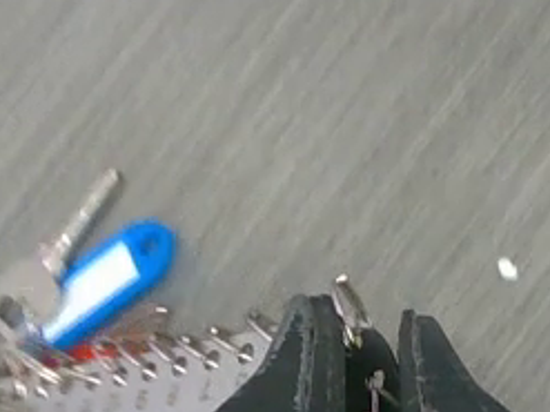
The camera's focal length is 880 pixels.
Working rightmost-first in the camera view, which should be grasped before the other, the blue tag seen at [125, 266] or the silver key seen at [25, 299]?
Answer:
The blue tag.
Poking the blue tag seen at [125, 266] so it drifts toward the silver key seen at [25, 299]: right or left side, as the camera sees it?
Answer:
Right.
